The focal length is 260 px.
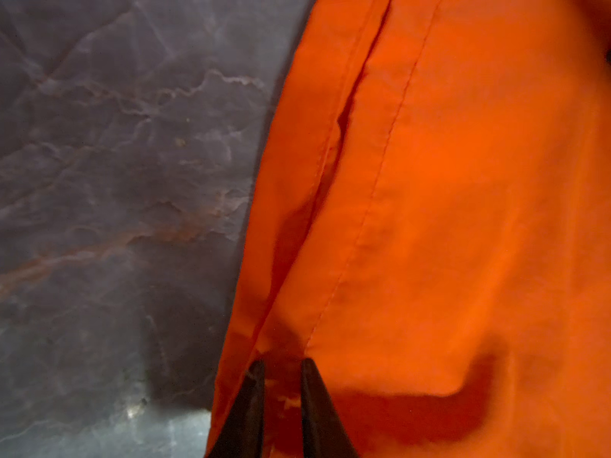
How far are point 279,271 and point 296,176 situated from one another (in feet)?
0.103

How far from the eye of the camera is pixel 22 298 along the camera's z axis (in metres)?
0.070

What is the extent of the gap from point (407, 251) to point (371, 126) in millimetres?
46

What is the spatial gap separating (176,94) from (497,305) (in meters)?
0.144

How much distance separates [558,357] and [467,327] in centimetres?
4.5

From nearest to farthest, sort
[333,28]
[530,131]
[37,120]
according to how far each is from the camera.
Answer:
[37,120] → [333,28] → [530,131]

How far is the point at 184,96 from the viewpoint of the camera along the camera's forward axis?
0.259 feet

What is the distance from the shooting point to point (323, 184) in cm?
9.1

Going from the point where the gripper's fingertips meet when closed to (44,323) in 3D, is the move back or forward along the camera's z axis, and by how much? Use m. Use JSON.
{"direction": "back", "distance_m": 0.021}

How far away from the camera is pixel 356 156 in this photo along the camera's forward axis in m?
0.094

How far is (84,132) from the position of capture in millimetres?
71

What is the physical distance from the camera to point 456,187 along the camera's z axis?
10.6 centimetres

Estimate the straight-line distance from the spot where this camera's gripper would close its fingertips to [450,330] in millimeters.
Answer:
70

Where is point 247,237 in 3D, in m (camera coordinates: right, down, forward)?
(-0.021, 0.003, 0.089)

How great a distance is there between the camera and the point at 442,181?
0.343 ft

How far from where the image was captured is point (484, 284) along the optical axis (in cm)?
11.2

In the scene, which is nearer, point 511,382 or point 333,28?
point 333,28

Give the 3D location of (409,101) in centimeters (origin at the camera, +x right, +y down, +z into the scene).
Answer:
(3.7, -4.3, 9.8)

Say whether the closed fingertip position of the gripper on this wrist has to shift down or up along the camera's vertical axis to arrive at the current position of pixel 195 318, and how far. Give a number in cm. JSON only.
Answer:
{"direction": "up", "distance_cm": 2.1}

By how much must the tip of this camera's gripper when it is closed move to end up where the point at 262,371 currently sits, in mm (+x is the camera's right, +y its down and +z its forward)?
(-5, -6, -9)

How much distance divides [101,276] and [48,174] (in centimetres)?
3.2

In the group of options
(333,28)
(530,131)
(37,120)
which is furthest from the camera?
(530,131)

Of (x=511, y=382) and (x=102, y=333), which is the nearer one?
(x=102, y=333)

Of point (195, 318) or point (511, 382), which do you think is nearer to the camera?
point (195, 318)

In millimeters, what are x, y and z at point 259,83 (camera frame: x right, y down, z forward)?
(-16, -46, 86)

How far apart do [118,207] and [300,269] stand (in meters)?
0.062

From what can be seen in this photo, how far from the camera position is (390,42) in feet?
0.307
